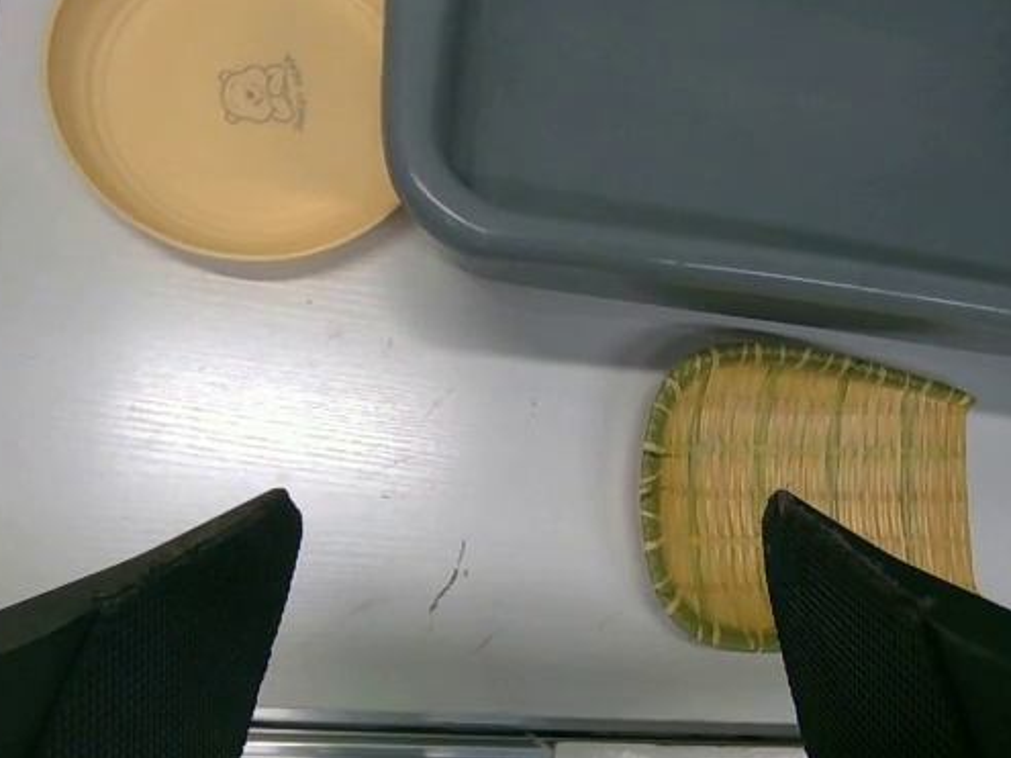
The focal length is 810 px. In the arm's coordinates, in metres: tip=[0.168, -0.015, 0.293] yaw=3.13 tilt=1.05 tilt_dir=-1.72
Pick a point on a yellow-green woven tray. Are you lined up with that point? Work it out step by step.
Yellow-green woven tray: at (750, 421)
Where the gripper would land if it went straight down: (426, 520)
Gap right in the image ≈ 0.180 m
Gap up in the image ≈ 0.057 m
Image right, in the arm's axes = (cos(yaw), sin(yaw)) = (cos(3.13), sin(3.13)) = (-1.000, 0.012)
Image up, in the arm's axes = (-sin(yaw), cos(yaw)) = (-0.012, -1.000)
Move = gap right * image right + gap up * image up = 0.180 * (-1.000, 0.012) + 0.057 * (-0.012, -1.000) = (-0.181, -0.055) m
Target = tip + move = (0.168, -0.015) + (-0.181, -0.055) = (-0.013, -0.070) m
Distance to move = sqrt((-0.181)^2 + (-0.055)^2) = 0.189 m
Lined up (within 0.02 m)? 0.189 >= 0.02, so no
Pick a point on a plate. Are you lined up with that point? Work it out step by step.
Plate: at (215, 54)
Where the gripper would land if it went straight down: (426, 520)
Gap right in the image ≈ -0.120 m
Gap up in the image ≈ 0.247 m
Image right, in the arm's axes = (cos(yaw), sin(yaw)) = (cos(3.13), sin(3.13)) = (-1.000, 0.012)
Image up, in the arm's axes = (-sin(yaw), cos(yaw)) = (-0.012, -1.000)
Move = gap right * image right + gap up * image up = -0.120 * (-1.000, 0.012) + 0.247 * (-0.012, -1.000) = (0.117, -0.248) m
Target = tip + move = (0.168, -0.015) + (0.117, -0.248) = (0.285, -0.263) m
Distance to move = sqrt(0.117^2 + (-0.248)^2) = 0.274 m
Lined up (within 0.02 m)? 0.274 >= 0.02, so no
